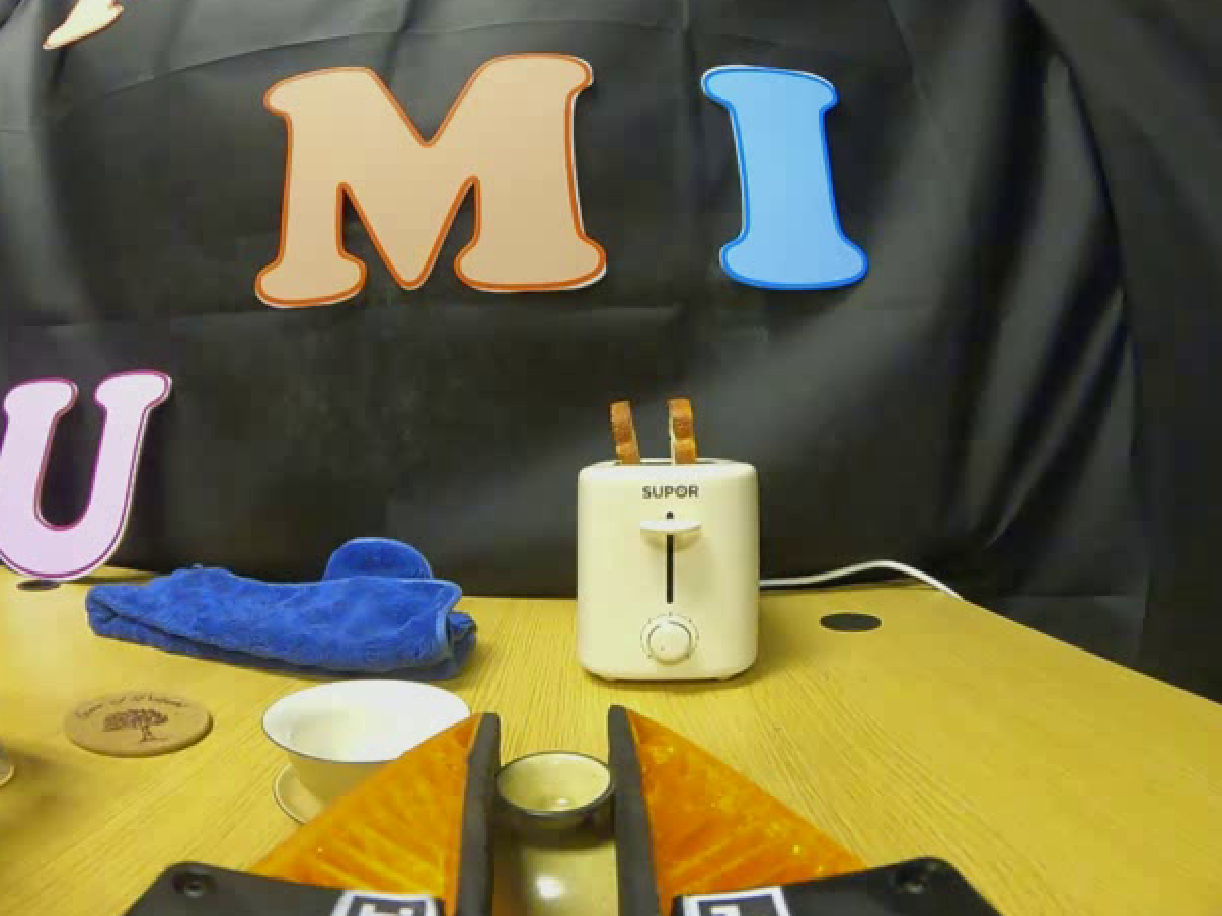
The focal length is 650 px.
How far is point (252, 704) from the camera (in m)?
0.362
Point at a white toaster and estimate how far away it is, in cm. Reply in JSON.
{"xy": [663, 511], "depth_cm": 42.0}
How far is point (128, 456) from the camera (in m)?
0.657
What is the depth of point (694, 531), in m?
0.414
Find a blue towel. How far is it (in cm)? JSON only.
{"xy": [365, 623], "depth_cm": 45.5}
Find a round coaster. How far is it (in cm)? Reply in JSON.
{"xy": [130, 724], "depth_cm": 29.4}
